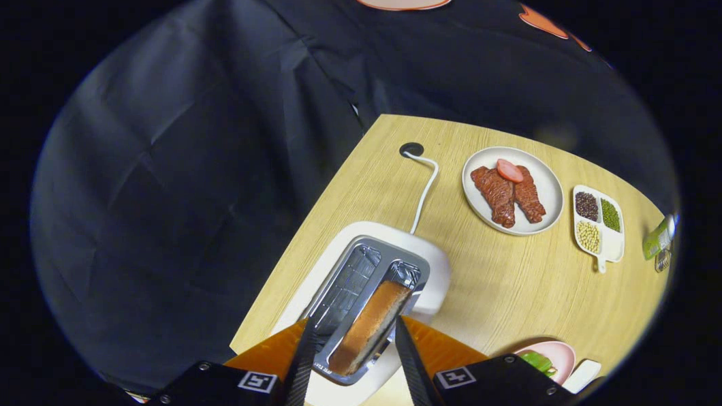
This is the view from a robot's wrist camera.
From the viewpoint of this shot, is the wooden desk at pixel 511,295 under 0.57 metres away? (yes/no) yes
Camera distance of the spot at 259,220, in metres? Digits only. 0.784
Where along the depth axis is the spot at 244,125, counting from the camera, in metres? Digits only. 0.641
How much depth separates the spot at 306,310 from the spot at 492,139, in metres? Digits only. 0.260
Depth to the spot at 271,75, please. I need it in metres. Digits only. 0.615
